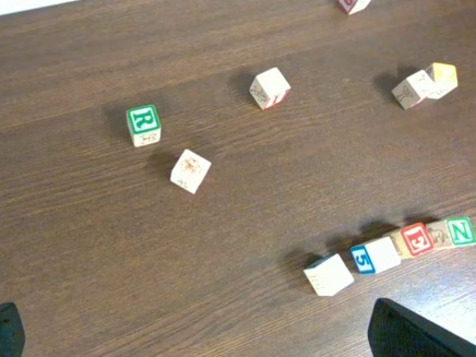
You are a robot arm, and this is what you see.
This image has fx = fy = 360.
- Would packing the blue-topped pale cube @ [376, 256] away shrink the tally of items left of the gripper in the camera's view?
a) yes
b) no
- b
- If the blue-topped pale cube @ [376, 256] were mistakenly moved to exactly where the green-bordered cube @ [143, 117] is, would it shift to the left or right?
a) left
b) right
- a
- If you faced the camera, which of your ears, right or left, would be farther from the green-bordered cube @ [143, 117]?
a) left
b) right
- a
